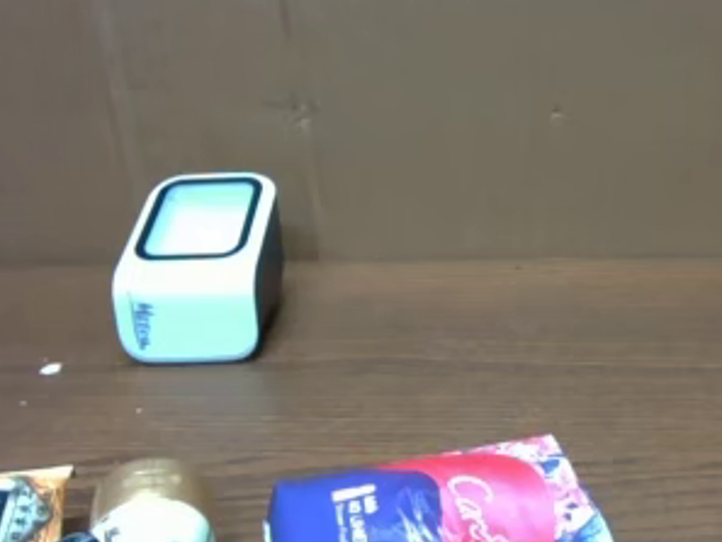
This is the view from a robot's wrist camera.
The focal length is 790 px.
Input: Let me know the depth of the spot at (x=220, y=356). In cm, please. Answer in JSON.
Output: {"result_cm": 52.2}
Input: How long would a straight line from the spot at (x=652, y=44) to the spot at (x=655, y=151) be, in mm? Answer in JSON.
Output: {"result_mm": 79}
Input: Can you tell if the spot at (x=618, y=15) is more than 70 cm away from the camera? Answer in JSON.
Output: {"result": false}
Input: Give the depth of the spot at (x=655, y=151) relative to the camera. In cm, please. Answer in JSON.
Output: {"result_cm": 56.9}
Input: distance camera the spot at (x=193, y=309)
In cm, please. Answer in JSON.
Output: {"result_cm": 51.0}
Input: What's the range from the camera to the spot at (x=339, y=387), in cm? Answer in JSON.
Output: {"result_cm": 48.0}
